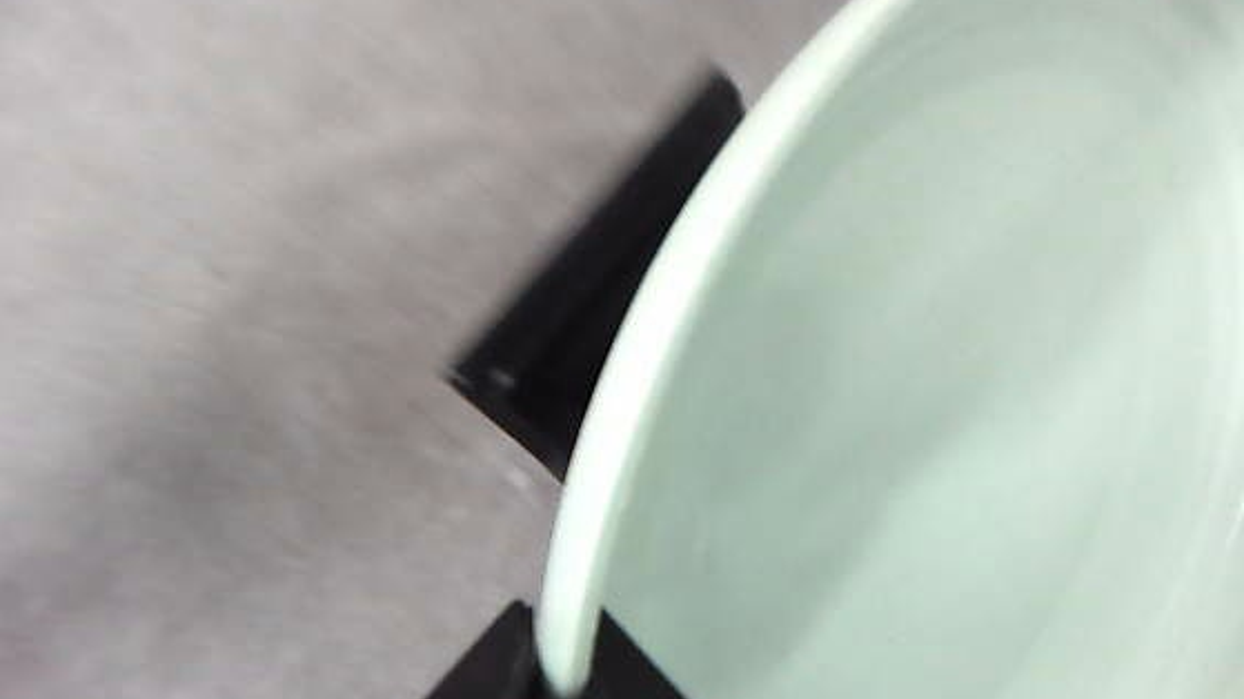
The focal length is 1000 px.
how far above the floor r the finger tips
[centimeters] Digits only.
20.5

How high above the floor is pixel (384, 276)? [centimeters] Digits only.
0.0

